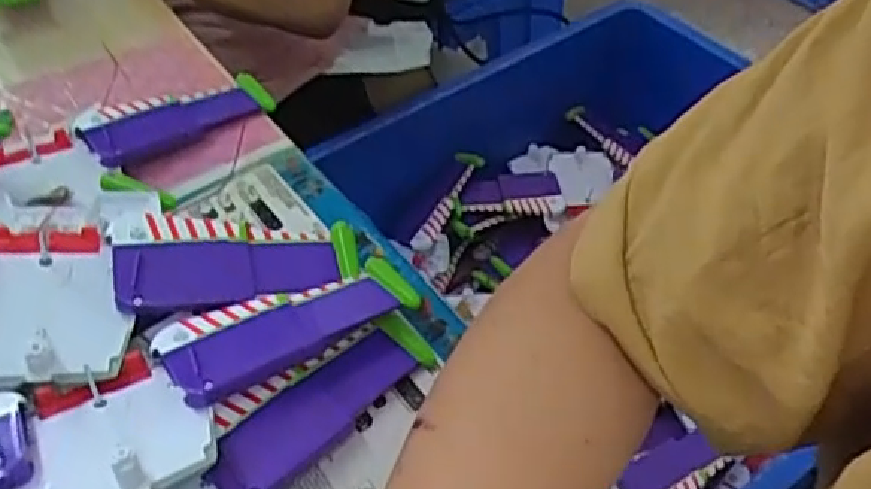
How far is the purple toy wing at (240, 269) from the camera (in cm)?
42.1
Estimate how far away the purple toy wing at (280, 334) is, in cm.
38.9
